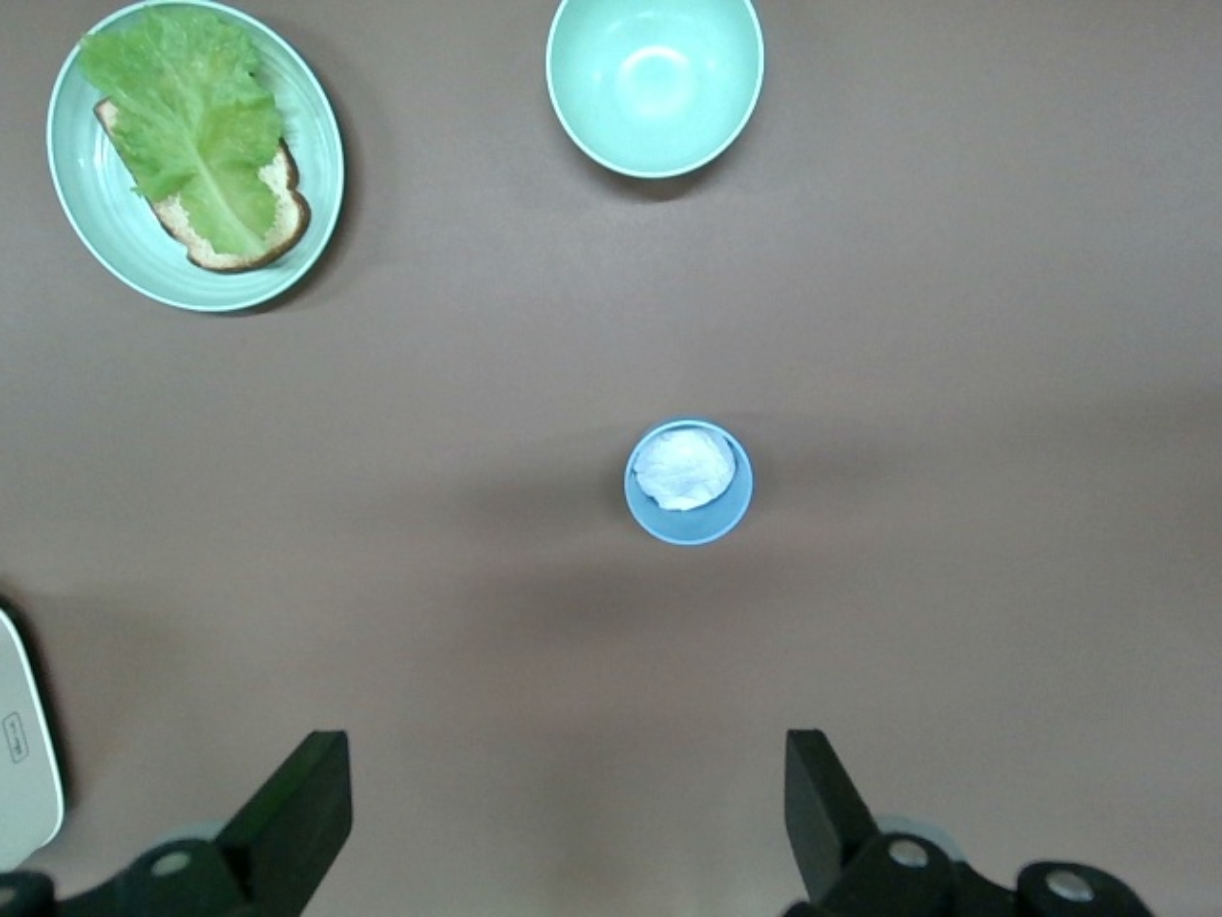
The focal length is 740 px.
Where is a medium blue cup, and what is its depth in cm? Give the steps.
Location: (680, 526)
Endpoints: (643, 437), (732, 526)
Size in the image = √((732 - 643)² + (526 - 437)²) = 126 px
Real size ≈ 9.2 cm
Depth = focal length · real size / size in the image = 740 · 9.2 / 126 = 54.0 cm
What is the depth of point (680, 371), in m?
0.544
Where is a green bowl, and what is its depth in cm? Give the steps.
Location: (655, 81)
Endpoints: (548, 88), (760, 88)
Size in the image = 760 - 548 = 212 px
Real size ≈ 13.6 cm
Depth = focal length · real size / size in the image = 740 · 13.6 / 212 = 47.5 cm
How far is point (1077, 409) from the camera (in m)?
0.545
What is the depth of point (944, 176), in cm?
51.2
